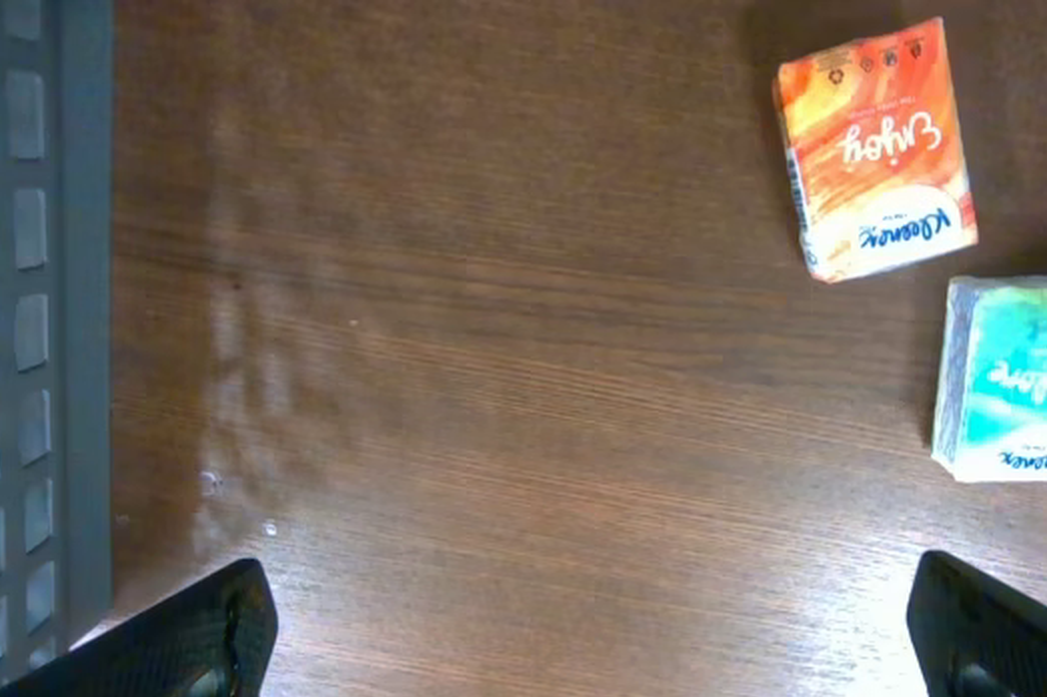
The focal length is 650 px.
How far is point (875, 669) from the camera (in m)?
0.295
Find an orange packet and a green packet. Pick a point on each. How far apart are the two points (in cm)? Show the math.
Orange packet: pixel (863, 97), depth ≈ 21.1 cm
Green packet: pixel (1031, 327), depth ≈ 22.2 cm
Offset in the image plane ≈ 9.7 cm
Depth offset = 22.2 - 21.1 = 1.1 cm
Distance = sqrt(offset in the image plane^2 + depth offset^2) = sqrt(9.7^2 + 1.1^2) = 9.8 cm
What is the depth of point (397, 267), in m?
0.265
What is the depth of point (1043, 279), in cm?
23.7
